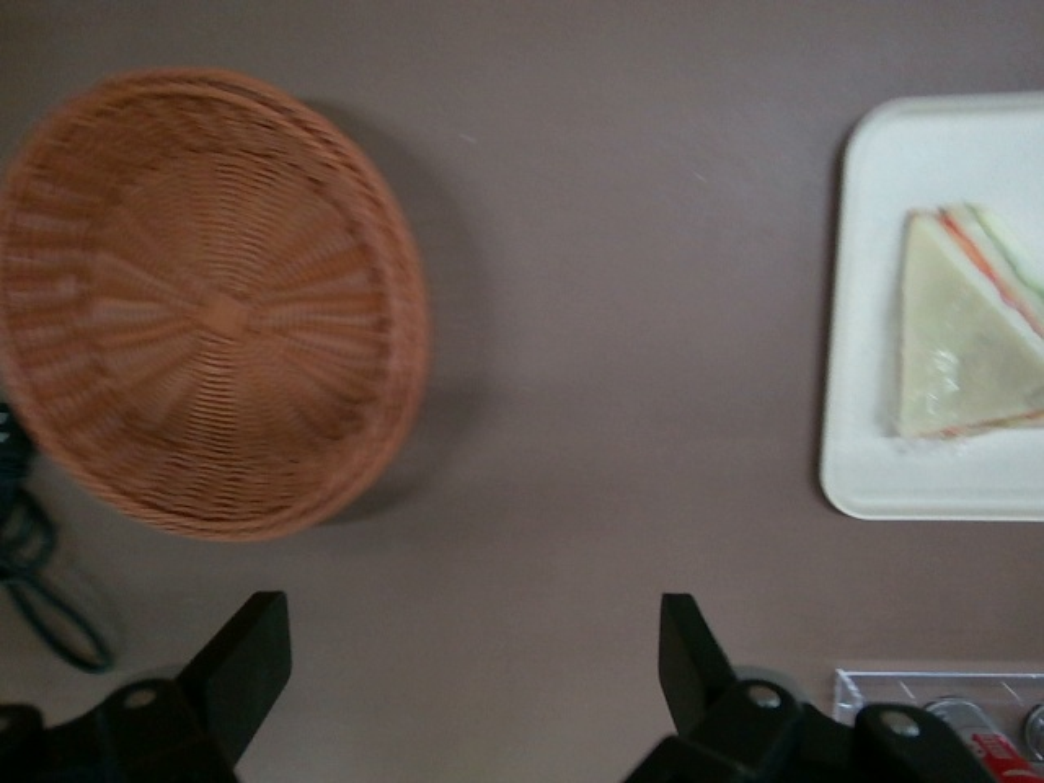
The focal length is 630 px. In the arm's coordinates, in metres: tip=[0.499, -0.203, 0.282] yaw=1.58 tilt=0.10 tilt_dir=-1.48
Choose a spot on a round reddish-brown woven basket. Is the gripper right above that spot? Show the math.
Round reddish-brown woven basket: pixel (216, 302)
Where the gripper would land: (545, 405)
Error right in the picture: about -0.225 m
Error up in the picture: about 0.072 m
Picture right, in the arm's axes = (cos(yaw), sin(yaw)) = (cos(1.58), sin(1.58)) = (-0.009, 1.000)
Picture up, in the arm's axes = (-sin(yaw), cos(yaw)) = (-1.000, -0.009)
Move = error right * picture right + error up * picture up = -0.225 * (-0.009, 1.000) + 0.072 * (-1.000, -0.009) = (-0.070, -0.226) m
Goal = tip + move = (0.499, -0.203) + (-0.070, -0.226) = (0.429, -0.429) m
Length of the move = sqrt((-0.070)^2 + (-0.226)^2) = 0.237 m
Lined up (within 0.02 m)? 0.237 >= 0.02, so no
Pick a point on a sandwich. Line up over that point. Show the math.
Sandwich: pixel (973, 286)
Where the gripper would land: (545, 405)
Error right in the picture: about 0.268 m
Error up in the picture: about 0.080 m
Picture right, in the arm's axes = (cos(yaw), sin(yaw)) = (cos(1.58), sin(1.58)) = (-0.009, 1.000)
Picture up, in the arm's axes = (-sin(yaw), cos(yaw)) = (-1.000, -0.009)
Move = error right * picture right + error up * picture up = 0.268 * (-0.009, 1.000) + 0.080 * (-1.000, -0.009) = (-0.082, 0.267) m
Goal = tip + move = (0.499, -0.203) + (-0.082, 0.267) = (0.417, 0.064) m
Length of the move = sqrt((-0.082)^2 + 0.267^2) = 0.279 m
Already lined up (within 0.02 m)? 0.279 >= 0.02, so no
